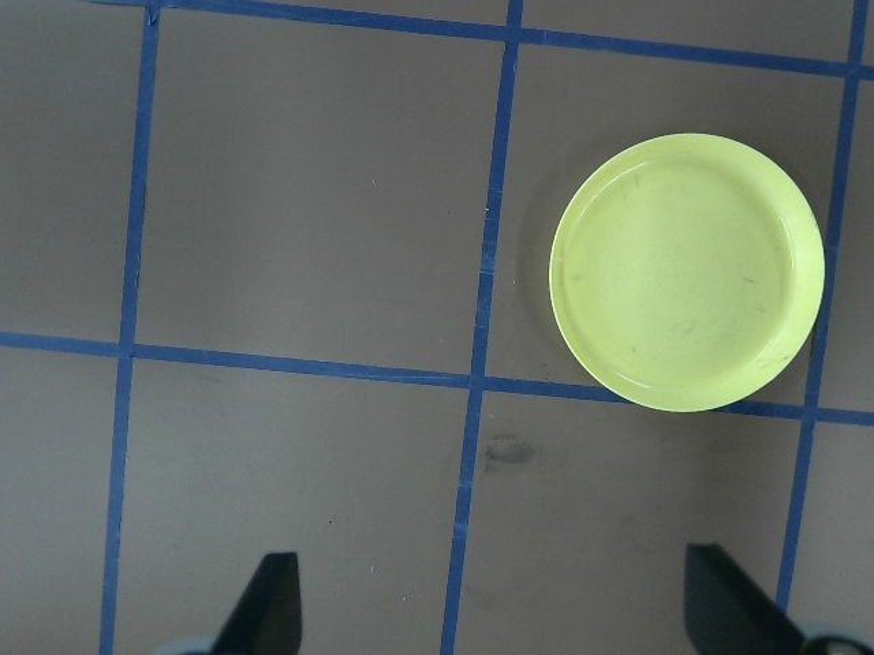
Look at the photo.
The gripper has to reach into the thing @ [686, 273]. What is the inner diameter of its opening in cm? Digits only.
17.5

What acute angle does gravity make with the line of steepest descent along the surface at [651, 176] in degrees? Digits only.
83

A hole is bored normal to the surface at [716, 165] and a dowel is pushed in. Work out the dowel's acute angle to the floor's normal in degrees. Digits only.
29

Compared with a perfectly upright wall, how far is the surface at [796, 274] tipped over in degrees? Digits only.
67

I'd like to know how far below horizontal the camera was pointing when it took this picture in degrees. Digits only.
86

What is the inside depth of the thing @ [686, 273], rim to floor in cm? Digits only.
1.2

